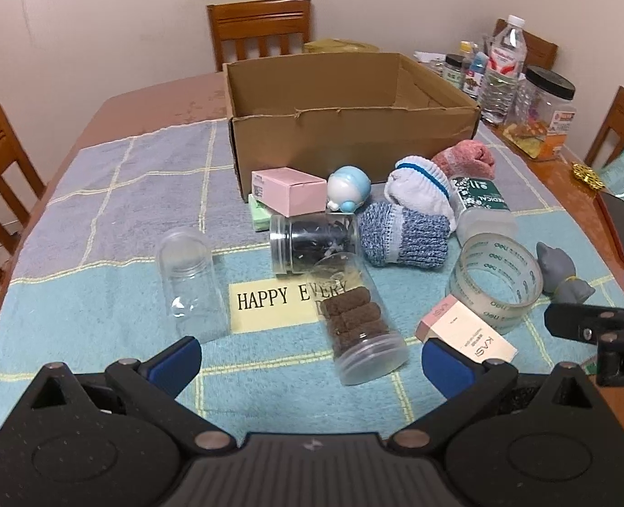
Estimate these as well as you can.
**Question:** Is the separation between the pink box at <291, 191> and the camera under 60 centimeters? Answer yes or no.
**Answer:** Yes.

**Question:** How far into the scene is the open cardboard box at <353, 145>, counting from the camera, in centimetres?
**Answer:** I'd say 34.6 centimeters.

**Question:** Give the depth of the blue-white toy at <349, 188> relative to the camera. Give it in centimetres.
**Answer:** I'd say 34.1 centimeters.

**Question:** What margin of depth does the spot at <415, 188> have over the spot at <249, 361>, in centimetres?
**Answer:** My estimate is 5.8 centimeters.

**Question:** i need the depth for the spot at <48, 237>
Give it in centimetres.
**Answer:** Its depth is about 34.6 centimeters.

